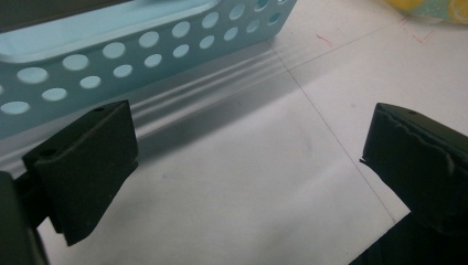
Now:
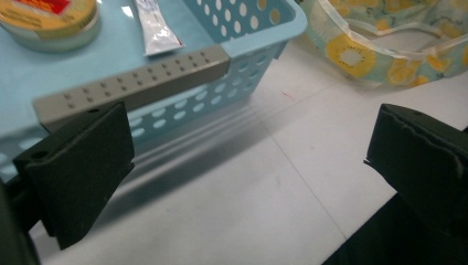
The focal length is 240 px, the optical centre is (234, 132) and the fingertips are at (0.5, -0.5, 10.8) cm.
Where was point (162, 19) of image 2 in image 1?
out of view
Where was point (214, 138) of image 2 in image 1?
[228, 88]
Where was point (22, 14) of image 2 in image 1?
out of view
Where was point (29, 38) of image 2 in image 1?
out of view
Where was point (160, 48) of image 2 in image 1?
out of view
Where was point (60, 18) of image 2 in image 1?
out of view
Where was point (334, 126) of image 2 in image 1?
[384, 80]
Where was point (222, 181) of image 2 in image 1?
[236, 142]
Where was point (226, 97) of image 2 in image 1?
[245, 32]
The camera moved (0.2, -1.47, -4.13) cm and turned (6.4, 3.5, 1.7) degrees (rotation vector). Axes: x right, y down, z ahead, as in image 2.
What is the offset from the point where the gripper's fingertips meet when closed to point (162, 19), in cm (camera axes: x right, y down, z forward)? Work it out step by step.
Match in image 1: out of view, so can't triangulate
Depth by eye ≈ 20.4 cm
Right of the camera = (x - centre x) · depth / focal length = (162 - 234) · 20.4 / 240 = -6.1 cm
Down from the camera = (y - centre y) · depth / focal length = (19 - 132) · 20.4 / 240 = -9.6 cm
Offset = (right, down, depth) - fingertips = (-6.1, -9.6, 20.4) - (0.5, -0.5, 10.8) = (-6.6, -9.1, 9.6) cm
Between the fingers? no
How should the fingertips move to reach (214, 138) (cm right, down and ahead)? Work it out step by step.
Match in image 1: (228, 88)
Lens distortion: small
Corrected for the turn = (228, 88) rotated by (-6.4, -3.5, -1.7) degrees = (213, 116)
Parallax in y = 116 - 138 = -22 px
Pixels from centre = 116 - 132 = -16 px
Depth = (focal length · move down - pixels from centre · move ahead) / parallax = (240 · (-1.47) - (-16) · (-4.13)) / (-22) = (-352.8 - 66.08) / (-22) = -418.88 / (-22) = 19.0 cm
Right of the camera = (x - centre x) · depth / focal length = (214 - 234) · 19.0 / 240 = -1.6 cm
Down from the camera = (y - centre y) · depth / focal length = (138 - 132) · 19.0 / 240 = 0.5 cm
Offset = (right, down, depth) - fingertips = (-1.6, 0.5, 19.0) - (0.5, -0.5, 10.8) = (-2.1, 1.0, 8.2) cm
Between the fingers? no
